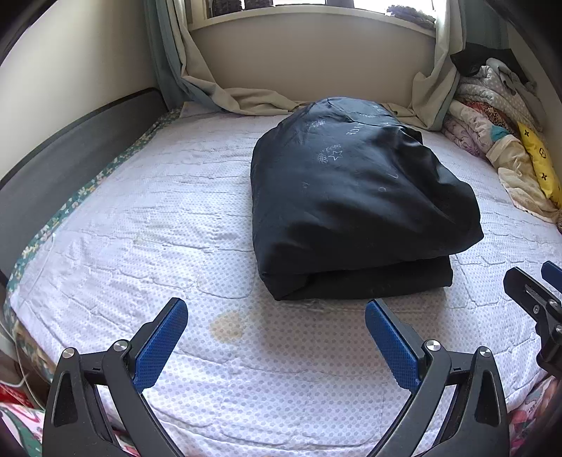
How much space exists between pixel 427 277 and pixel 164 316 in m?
0.254

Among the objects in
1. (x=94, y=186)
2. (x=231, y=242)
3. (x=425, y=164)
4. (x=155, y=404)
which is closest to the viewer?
(x=155, y=404)

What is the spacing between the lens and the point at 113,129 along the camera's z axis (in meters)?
0.603

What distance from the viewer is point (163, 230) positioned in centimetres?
32.3

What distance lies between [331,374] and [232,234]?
0.221m

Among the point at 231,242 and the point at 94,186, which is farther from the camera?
the point at 94,186

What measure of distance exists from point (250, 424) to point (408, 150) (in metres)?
0.322

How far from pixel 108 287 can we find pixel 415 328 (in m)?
0.407

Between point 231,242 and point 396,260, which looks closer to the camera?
point 396,260

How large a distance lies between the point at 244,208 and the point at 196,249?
0.105 m

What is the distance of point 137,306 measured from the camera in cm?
22.7

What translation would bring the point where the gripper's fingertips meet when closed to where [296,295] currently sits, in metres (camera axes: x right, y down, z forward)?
(0.023, 0.023, 0.086)

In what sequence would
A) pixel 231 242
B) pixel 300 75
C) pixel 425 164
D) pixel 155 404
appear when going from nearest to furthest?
pixel 155 404, pixel 425 164, pixel 231 242, pixel 300 75

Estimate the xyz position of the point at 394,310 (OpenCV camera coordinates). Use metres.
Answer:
(0.132, 0.079, 0.201)

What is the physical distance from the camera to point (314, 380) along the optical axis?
163 millimetres

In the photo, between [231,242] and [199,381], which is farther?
[231,242]

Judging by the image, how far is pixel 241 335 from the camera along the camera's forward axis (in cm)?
20.0

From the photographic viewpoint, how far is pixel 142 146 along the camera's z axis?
69.5 centimetres

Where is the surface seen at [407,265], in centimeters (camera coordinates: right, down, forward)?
(14.8, 3.0, 20.7)

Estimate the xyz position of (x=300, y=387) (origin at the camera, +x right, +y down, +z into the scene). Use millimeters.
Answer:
(24, 132, 159)

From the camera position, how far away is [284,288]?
0.214 meters

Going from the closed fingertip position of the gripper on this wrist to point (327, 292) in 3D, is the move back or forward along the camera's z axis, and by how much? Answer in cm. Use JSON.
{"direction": "forward", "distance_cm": 8.1}

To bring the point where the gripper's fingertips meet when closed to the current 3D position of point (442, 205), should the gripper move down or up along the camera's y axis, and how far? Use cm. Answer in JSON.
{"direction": "up", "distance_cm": 7.1}

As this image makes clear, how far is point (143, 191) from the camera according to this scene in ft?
1.415

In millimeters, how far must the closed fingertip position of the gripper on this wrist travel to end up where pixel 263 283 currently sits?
113

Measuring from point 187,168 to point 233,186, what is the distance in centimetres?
18.2

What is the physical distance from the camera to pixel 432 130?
641 mm
